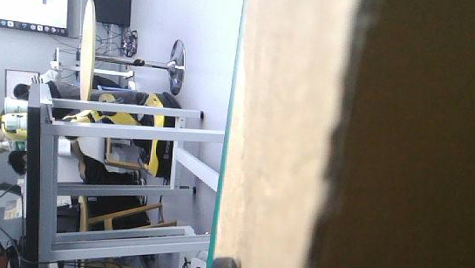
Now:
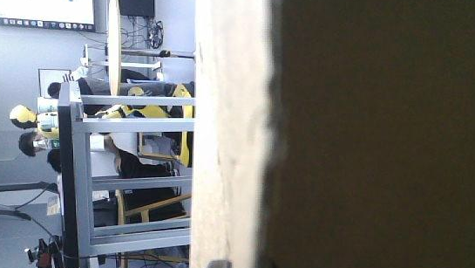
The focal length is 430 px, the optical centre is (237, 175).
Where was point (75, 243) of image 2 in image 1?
[35, 248]
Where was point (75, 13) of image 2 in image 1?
[47, 16]
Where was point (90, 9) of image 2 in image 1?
[64, 13]
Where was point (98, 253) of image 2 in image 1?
[58, 259]
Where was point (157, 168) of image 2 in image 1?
[123, 177]
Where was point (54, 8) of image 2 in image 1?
[26, 9]
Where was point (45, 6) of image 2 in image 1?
[17, 7]
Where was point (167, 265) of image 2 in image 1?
out of view
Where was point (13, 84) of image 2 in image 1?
out of view
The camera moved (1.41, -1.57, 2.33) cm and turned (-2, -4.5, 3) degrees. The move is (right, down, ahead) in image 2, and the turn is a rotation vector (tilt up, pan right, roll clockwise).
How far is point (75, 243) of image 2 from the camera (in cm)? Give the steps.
In image 1: (35, 248)
Lens distortion: small
Corrected for the turn = (35, 248) rotated by (2, 4.5, -3) degrees = (79, 240)
Shift in x = 79 − 75 = 4 px, too small to triangulate
Depth ≈ 195.6 cm
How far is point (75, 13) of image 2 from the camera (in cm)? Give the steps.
In image 1: (47, 16)
Lens distortion: small
Corrected for the turn = (47, 16) rotated by (2, 4.5, -3) degrees = (76, 13)
Shift in x = 76 − 75 = 1 px, too small to triangulate
Depth ≈ 528.9 cm
